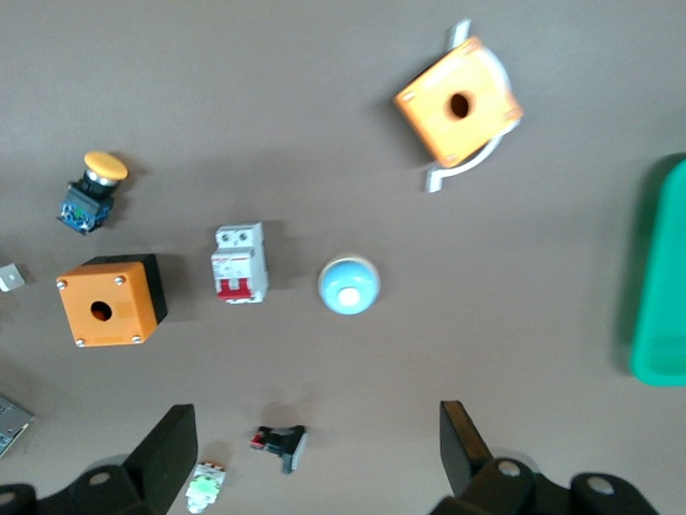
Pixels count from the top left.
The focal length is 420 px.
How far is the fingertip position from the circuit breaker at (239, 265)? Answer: roughly 0.25 meters
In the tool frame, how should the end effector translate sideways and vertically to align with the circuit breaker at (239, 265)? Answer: left: 0.09 meters; up: 0.03 meters
